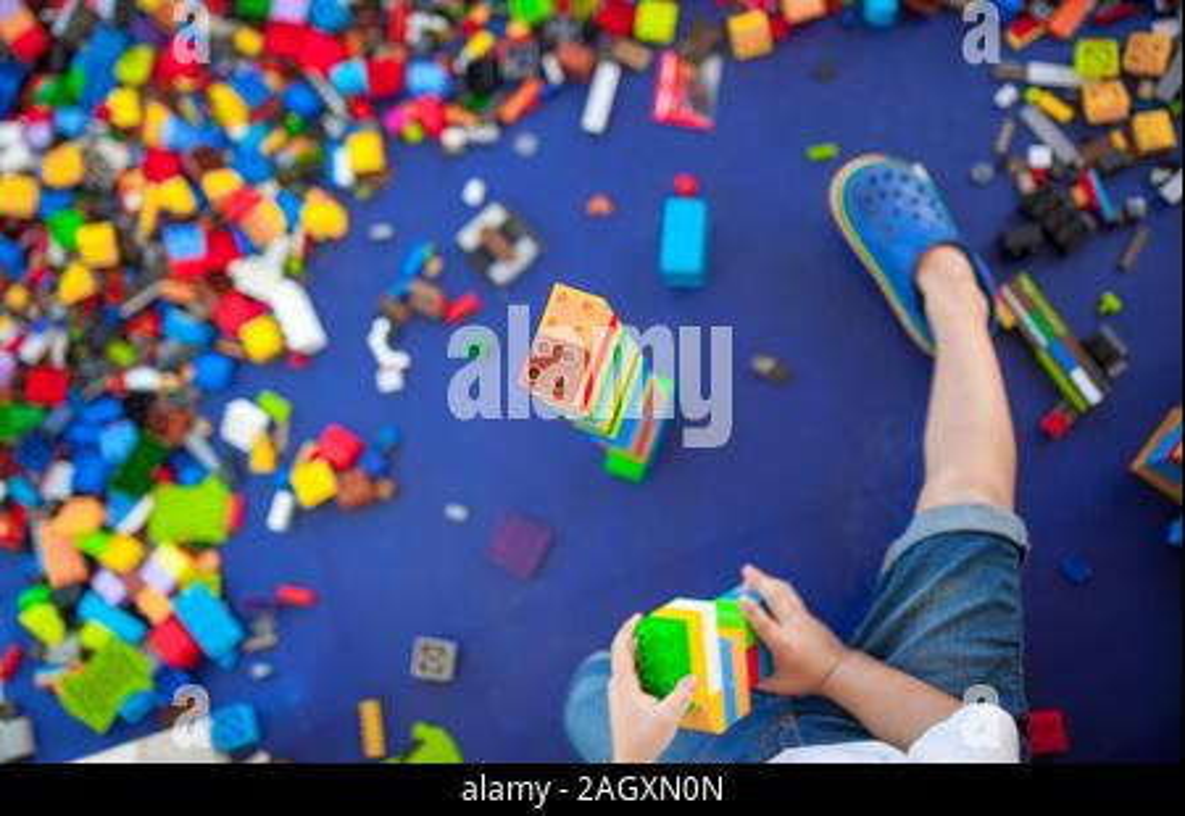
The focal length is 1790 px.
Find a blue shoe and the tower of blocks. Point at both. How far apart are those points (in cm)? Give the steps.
Blue shoe: at (899, 232), depth ~ 136.1 cm
Tower of blocks: at (599, 380), depth ~ 100.2 cm
Offset in the image plane ~ 25.8 cm
Depth offset = 136.1 - 100.2 = 35.9 cm
Distance = sqrt(offset in the image plane**2 + depth offset**2) = sqrt(25.8**2 + 35.9**2) = 44.2 cm
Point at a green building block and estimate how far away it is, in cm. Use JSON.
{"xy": [106, 685], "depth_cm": 137.3}
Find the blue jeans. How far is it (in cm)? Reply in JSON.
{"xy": [901, 627], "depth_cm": 121.2}
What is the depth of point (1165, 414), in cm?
136.4
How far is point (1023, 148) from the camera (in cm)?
140.8
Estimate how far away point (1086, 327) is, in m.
1.379
